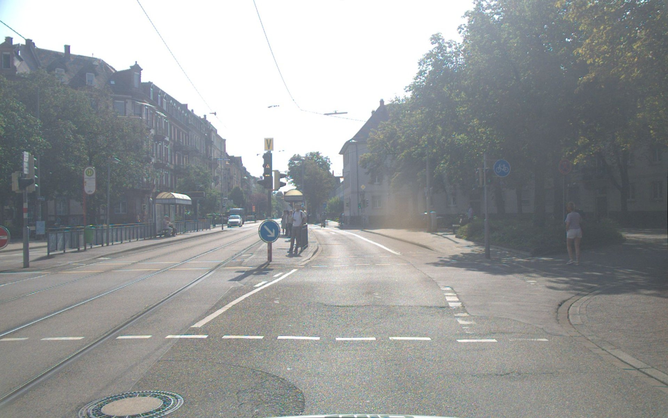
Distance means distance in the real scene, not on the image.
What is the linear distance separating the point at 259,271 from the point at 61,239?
11490 mm

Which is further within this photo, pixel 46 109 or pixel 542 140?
pixel 46 109

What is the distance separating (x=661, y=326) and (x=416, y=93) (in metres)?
18.8

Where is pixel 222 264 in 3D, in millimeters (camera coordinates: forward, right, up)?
(17151, -3558, -1718)

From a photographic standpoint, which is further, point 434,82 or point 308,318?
point 434,82

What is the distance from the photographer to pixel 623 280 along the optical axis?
12427mm

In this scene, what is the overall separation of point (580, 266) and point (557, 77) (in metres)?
8.71

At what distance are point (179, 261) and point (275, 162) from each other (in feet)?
15.7

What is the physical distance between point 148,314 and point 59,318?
1.31 m

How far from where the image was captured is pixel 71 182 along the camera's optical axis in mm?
44339

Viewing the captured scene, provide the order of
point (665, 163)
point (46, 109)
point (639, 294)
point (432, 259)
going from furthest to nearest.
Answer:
point (665, 163)
point (46, 109)
point (432, 259)
point (639, 294)

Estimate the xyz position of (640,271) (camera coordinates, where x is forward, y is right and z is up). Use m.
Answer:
(13.87, 7.44, -1.54)

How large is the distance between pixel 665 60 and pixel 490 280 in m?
6.00

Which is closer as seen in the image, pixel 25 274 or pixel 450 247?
pixel 25 274

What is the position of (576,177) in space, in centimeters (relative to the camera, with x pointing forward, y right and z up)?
(5689, 2401, 271)

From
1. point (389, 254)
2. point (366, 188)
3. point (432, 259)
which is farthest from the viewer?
point (366, 188)

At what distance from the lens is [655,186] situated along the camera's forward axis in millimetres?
49332

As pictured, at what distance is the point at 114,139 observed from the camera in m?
47.0

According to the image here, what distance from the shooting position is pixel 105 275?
14.9 m

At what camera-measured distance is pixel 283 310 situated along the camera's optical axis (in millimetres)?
8823

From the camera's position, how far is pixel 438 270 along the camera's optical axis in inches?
592

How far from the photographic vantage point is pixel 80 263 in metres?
18.9

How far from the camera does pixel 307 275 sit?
1405cm
